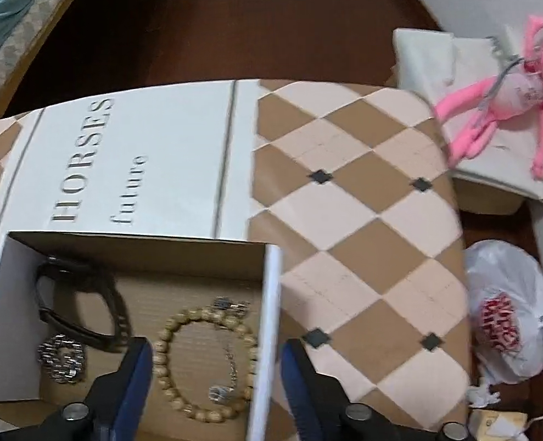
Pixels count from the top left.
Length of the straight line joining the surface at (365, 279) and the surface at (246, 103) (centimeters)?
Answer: 18.0 cm.
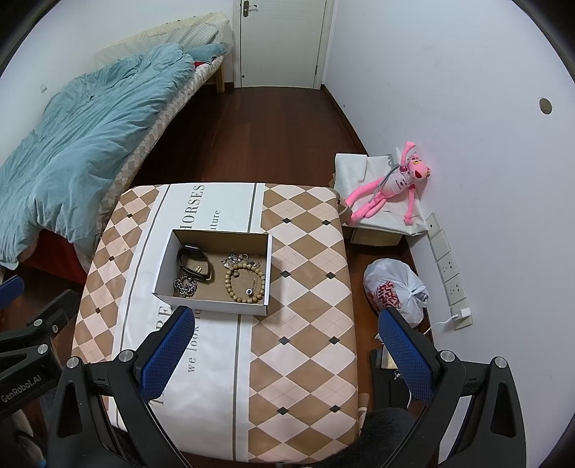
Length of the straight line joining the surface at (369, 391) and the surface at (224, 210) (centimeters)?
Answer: 77.2 cm.
